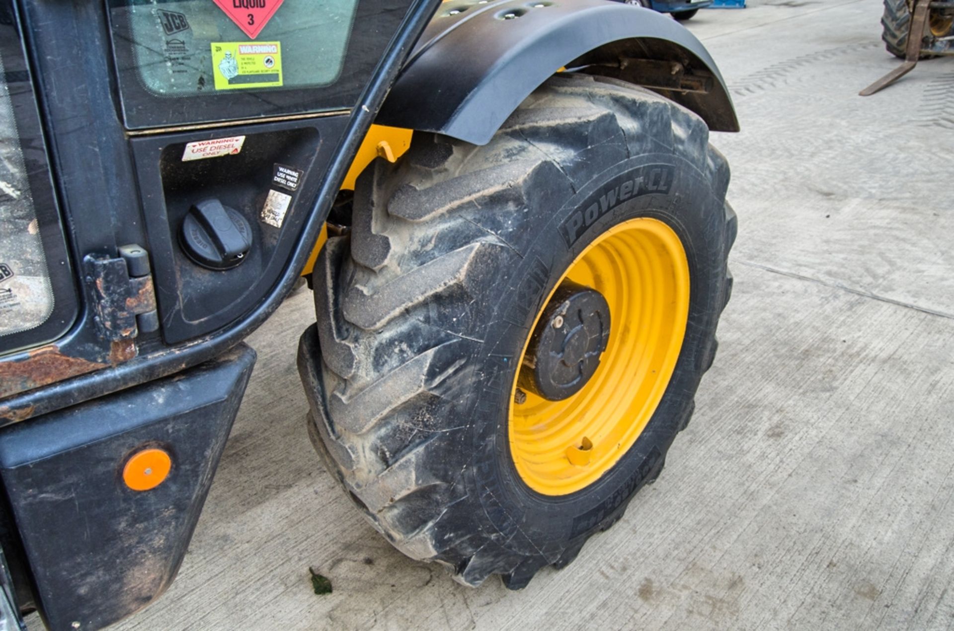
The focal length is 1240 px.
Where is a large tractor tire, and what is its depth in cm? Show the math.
Location: (520, 327)
Edges: (394, 544), (654, 95)
Apparent size = √((654 - 394)² + (544 - 95)²) = 519 px
Physical size ≈ 90.3 cm
Distance = focal length × physical size / apparent size = 1240 × 90.3 / 519 = 215.7 cm
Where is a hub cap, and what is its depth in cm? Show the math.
Location: (566, 343)
Edges: (542, 397), (591, 289)
Apparent size = √((591 - 542)² + (397 - 289)²) = 119 px
Physical size ≈ 22.7 cm
Distance = focal length × physical size / apparent size = 1240 × 22.7 / 119 = 236.5 cm
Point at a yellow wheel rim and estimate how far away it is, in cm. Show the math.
Location: (623, 366)
Edges: (548, 494), (669, 227)
Apparent size = √((669 - 548)² + (494 - 227)²) = 293 px
Physical size ≈ 61.4 cm
Distance = focal length × physical size / apparent size = 1240 × 61.4 / 293 = 259.8 cm
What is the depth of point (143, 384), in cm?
183.7
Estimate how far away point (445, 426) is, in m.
2.049
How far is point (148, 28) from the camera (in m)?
1.660
